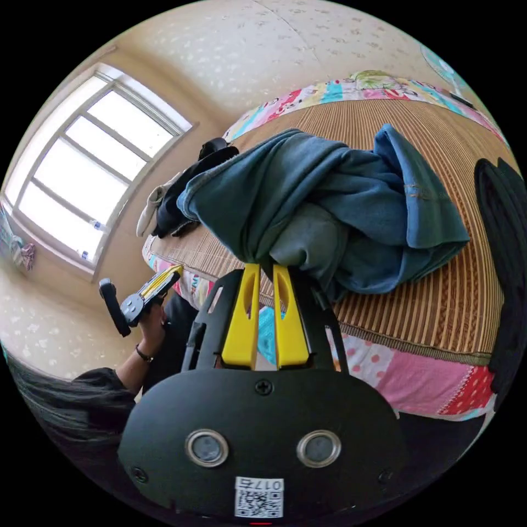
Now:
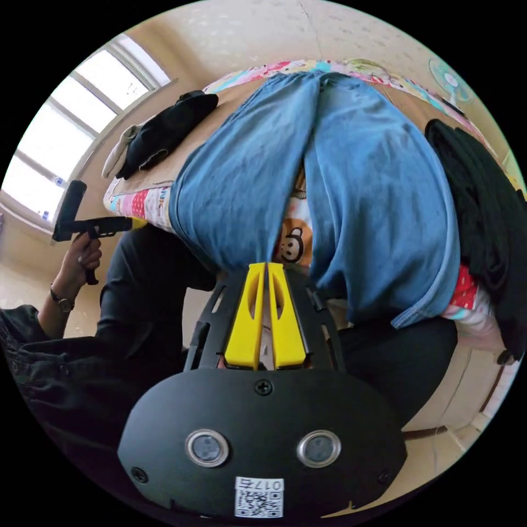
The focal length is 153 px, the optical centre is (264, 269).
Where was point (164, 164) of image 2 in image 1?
[195, 238]
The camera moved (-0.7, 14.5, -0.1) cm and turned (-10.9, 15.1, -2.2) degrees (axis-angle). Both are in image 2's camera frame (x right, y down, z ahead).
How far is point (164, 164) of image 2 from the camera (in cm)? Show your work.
Match in image 1: (195, 238)
Lens distortion: too large to triangulate
Estimated depth ≈ 35.8 cm
